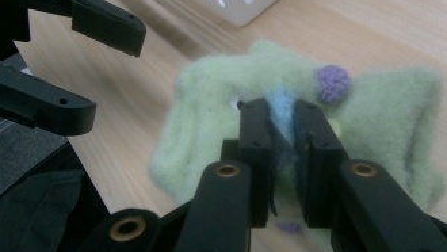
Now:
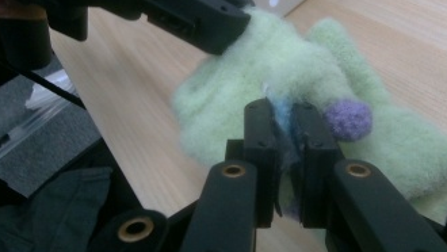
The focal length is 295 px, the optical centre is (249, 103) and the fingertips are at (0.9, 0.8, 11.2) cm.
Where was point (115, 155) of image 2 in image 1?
[82, 159]
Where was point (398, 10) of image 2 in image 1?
[374, 9]
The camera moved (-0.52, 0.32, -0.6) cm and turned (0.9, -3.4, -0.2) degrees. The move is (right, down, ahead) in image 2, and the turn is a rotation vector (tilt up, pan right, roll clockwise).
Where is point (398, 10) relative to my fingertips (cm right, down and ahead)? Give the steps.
Match in image 1: (374, 9)
Lens distortion: small
Corrected for the turn = (374, 9) rotated by (-0.9, 3.4, 0.2) degrees = (395, 12)
Shift in x = 395 - 398 = -3 px, too small to triangulate
Estimated depth ≈ 20.0 cm
Right of the camera = (x - centre x) × depth / focal length = (398 - 249) × 20.0 / 295 = 10.1 cm
Down from the camera = (y - centre y) × depth / focal length = (10 - 103) × 20.0 / 295 = -6.3 cm
From the fingertips = (right, down, depth) - fingertips = (10.1, -6.3, 20.0) - (0.9, 0.8, 11.2) = (9.2, -7.1, 8.8) cm
Would the fingertips close on that exact spot? no
